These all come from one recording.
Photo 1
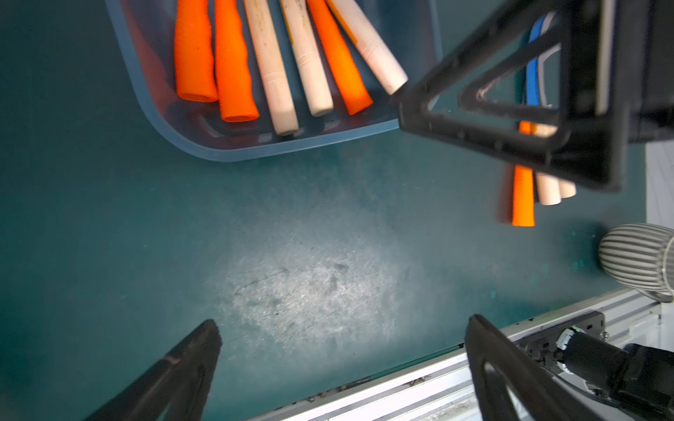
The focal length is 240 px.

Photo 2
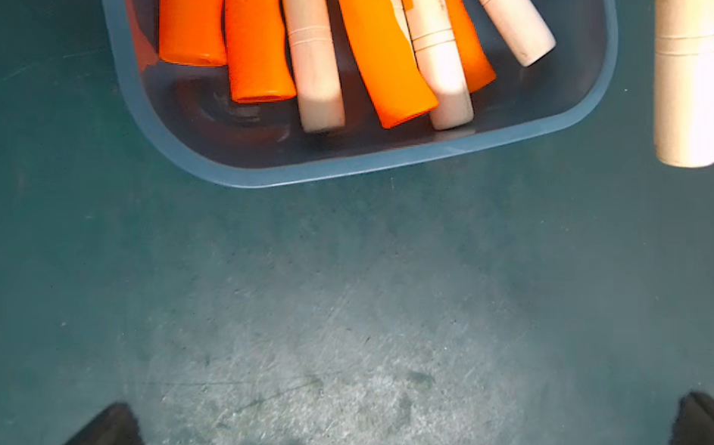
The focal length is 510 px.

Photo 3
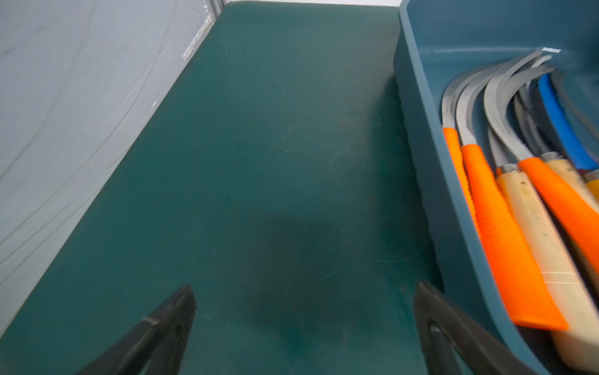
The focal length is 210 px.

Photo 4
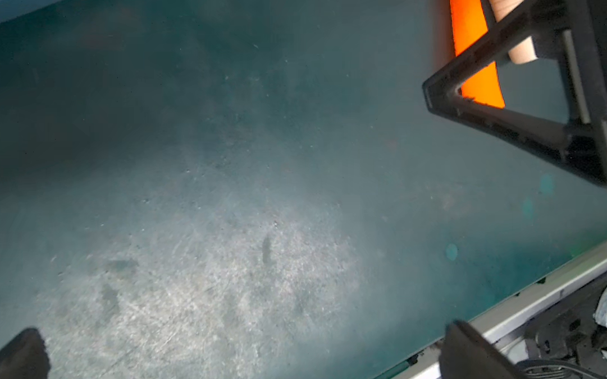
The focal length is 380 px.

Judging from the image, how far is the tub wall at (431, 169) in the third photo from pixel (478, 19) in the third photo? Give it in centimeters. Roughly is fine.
24
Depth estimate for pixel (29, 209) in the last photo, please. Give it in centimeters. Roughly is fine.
18
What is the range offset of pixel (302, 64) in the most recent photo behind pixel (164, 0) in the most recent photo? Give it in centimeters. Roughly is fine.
5
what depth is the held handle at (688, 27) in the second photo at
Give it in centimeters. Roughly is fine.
18
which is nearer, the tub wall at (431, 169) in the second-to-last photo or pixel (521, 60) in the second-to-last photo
tub wall at (431, 169) in the second-to-last photo
